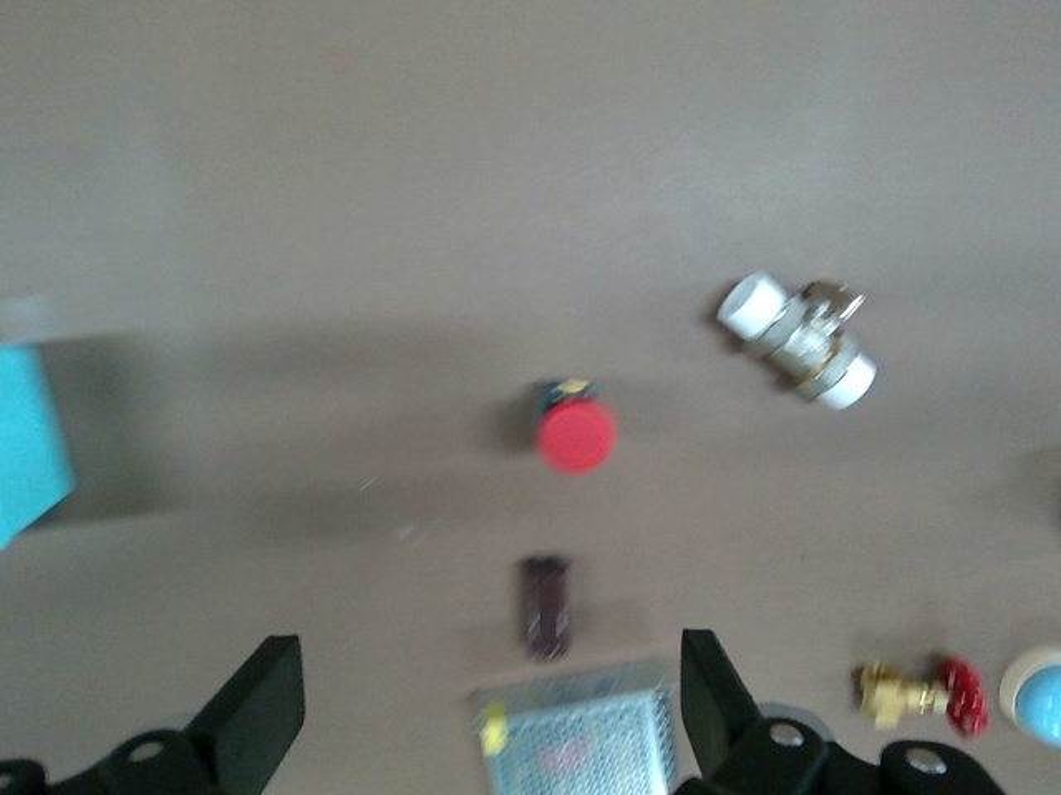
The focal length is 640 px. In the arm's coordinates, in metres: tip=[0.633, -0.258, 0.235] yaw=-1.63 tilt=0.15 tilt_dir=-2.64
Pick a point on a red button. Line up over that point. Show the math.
Red button: pixel (576, 434)
Where the gripper would land: (486, 421)
Gap right in the image ≈ 0.046 m
Gap up in the image ≈ 0.009 m (measured parallel to the ground, though from here the point appears below the landing spot)
Image right, in the arm's axes = (cos(yaw), sin(yaw)) = (cos(-1.63), sin(-1.63)) = (-0.059, -0.998)
Image up, in the arm's axes = (-sin(yaw), cos(yaw)) = (0.998, -0.059)
Move = gap right * image right + gap up * image up = 0.046 * (-0.059, -0.998) + 0.009 * (0.998, -0.059) = (0.006, -0.046) m
Target = tip + move = (0.633, -0.258) + (0.006, -0.046) = (0.639, -0.304) m
Distance to move = sqrt(0.006^2 + (-0.046)^2) = 0.046 m
Lined up to begin with (within 0.02 m)? 0.046 >= 0.02, so no
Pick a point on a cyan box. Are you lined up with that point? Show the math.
Cyan box: pixel (25, 438)
Where the gripper would land: (486, 421)
Gap right in the image ≈ -0.251 m
Gap up in the image ≈ 0.009 m (measured parallel to the ground, though from here the point appears below the landing spot)
Image right, in the arm's axes = (cos(yaw), sin(yaw)) = (cos(-1.63), sin(-1.63)) = (-0.059, -0.998)
Image up, in the arm's axes = (-sin(yaw), cos(yaw)) = (0.998, -0.059)
Move = gap right * image right + gap up * image up = -0.251 * (-0.059, -0.998) + 0.009 * (0.998, -0.059) = (0.024, 0.250) m
Target = tip + move = (0.633, -0.258) + (0.024, 0.250) = (0.657, -0.008) m
Distance to move = sqrt(0.024^2 + 0.250^2) = 0.251 m
Lined up (within 0.02 m)? 0.251 >= 0.02, so no
